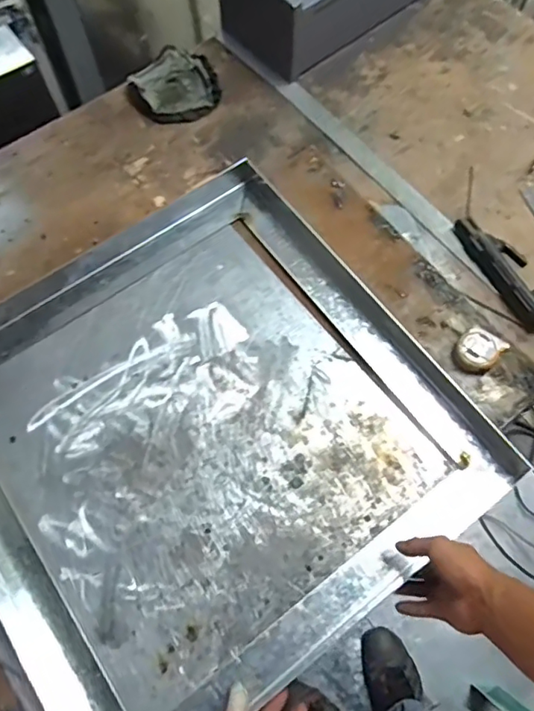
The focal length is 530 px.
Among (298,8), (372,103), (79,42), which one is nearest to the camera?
(298,8)

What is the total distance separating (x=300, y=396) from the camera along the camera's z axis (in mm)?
758

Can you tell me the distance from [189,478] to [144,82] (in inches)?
29.89

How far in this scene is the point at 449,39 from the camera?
1.06 m

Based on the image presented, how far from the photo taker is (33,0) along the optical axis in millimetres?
1372

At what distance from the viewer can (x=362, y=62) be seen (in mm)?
1040

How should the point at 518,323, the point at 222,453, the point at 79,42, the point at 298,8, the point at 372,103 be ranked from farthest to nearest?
the point at 79,42 → the point at 372,103 → the point at 298,8 → the point at 518,323 → the point at 222,453

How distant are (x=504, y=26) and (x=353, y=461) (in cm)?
94.2

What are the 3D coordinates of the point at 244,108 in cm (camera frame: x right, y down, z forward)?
(-4.2, -46.0, 99.4)

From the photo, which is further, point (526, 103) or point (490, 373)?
point (526, 103)

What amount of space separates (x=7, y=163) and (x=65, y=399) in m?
0.48

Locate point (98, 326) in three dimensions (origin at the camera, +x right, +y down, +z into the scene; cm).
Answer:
(-25.1, -4.4, 79.7)

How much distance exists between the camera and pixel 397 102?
0.99 meters

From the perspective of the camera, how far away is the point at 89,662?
0.63 m

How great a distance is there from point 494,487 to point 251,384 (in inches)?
14.04

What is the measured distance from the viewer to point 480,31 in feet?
3.50

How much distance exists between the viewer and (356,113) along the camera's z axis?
3.251ft

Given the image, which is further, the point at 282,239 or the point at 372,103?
the point at 372,103

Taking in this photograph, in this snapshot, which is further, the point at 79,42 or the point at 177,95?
the point at 79,42

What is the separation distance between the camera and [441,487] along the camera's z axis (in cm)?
70.3

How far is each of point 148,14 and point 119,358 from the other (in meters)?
1.51

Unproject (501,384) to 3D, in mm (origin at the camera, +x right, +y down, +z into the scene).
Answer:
(335, 42, 762)

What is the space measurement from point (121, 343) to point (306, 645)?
1.550ft
